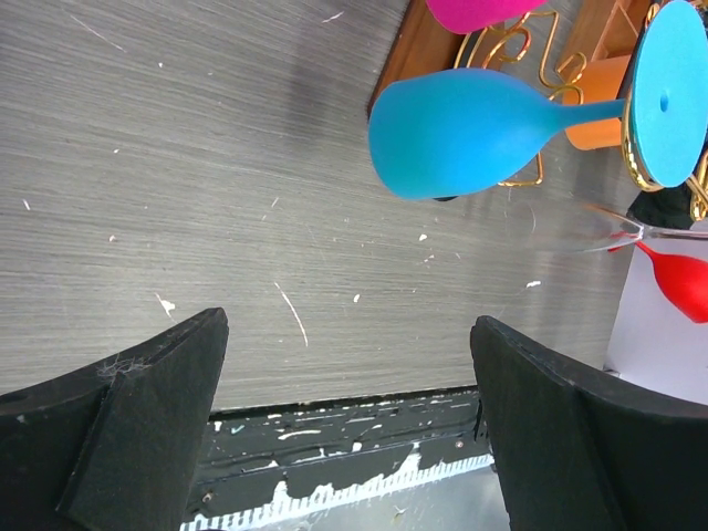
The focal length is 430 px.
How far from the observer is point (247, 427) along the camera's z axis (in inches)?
16.72

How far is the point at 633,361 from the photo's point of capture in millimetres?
826

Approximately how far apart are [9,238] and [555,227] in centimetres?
63.4

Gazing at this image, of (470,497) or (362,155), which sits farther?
(470,497)

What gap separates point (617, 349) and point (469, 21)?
2.529 feet

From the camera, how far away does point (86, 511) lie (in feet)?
0.24

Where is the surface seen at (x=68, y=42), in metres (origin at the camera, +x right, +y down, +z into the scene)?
(-0.194, -0.153, 0.291)

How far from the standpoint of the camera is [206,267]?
37.2 centimetres

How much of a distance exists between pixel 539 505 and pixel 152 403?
0.289 ft

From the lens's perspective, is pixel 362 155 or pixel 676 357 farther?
pixel 676 357

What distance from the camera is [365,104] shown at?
423mm

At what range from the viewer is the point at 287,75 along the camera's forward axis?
376 millimetres

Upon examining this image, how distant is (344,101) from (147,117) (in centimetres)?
17.6

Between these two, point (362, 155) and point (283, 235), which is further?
point (362, 155)

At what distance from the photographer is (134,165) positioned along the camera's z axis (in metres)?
0.33

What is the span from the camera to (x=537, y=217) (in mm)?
605

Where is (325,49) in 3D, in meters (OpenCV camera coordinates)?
(-0.026, -0.198, 0.390)

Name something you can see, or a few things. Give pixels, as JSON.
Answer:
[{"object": "blue glass", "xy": [464, 131]}]
